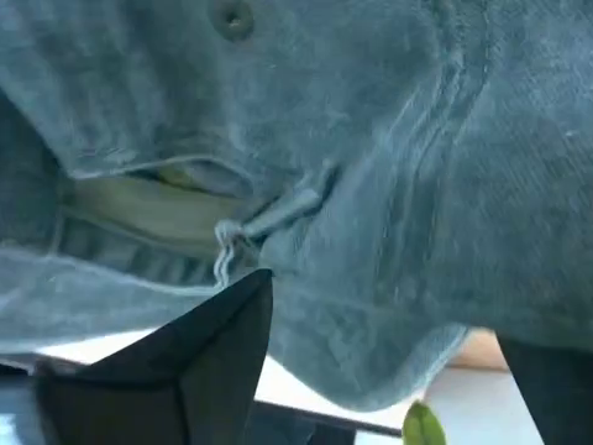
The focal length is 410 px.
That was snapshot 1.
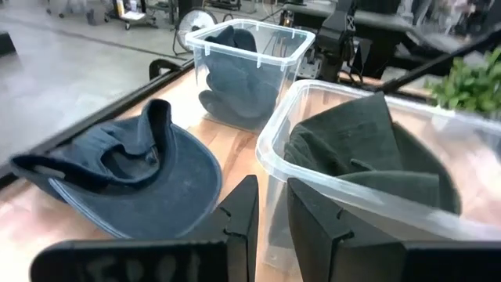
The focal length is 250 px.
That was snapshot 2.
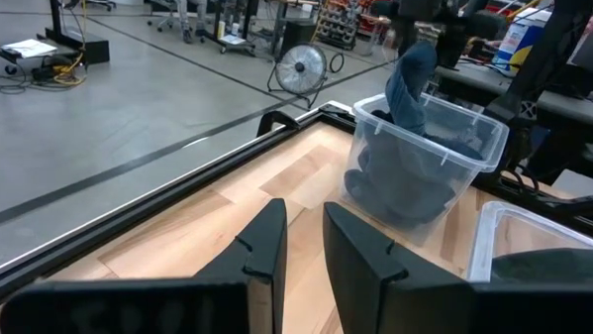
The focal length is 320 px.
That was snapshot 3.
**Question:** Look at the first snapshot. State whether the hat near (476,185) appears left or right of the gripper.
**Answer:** right

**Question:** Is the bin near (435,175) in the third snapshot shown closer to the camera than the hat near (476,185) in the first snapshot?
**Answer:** no

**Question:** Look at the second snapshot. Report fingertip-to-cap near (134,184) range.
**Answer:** 27.3 cm

